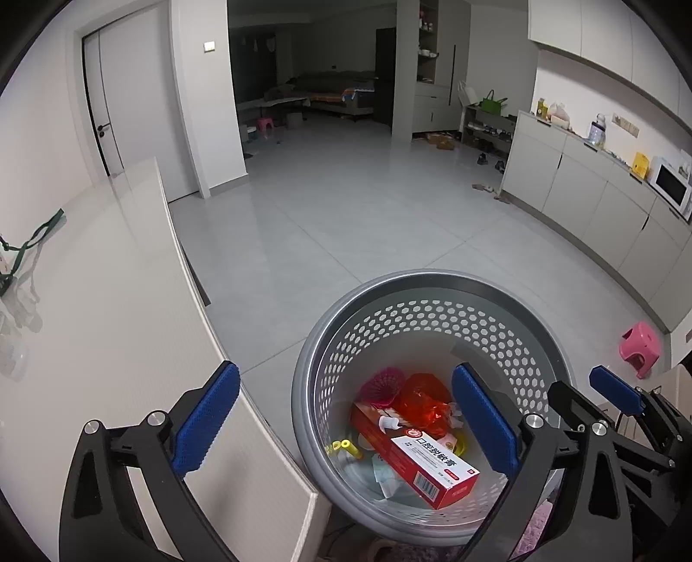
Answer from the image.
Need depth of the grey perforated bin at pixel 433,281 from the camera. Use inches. about 10.9 inches
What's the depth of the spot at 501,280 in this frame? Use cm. about 128.1 centimeters
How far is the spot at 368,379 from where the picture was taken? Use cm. about 35.6 centimeters
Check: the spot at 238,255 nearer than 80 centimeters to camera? nope
